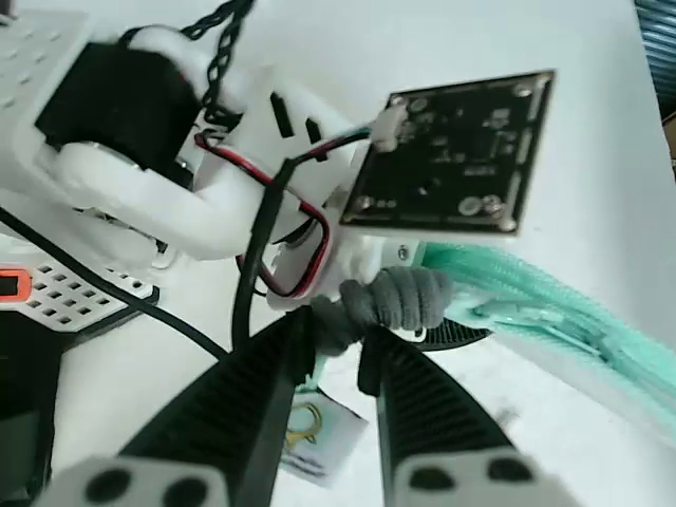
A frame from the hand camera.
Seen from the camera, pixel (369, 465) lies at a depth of 334 millimetres.
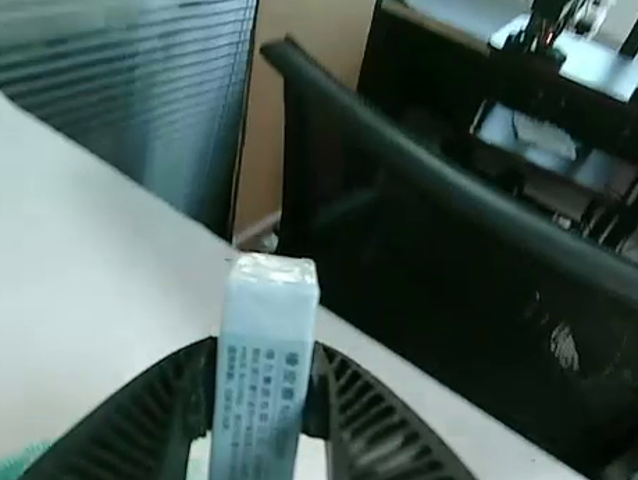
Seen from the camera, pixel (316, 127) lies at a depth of 560 millimetres.
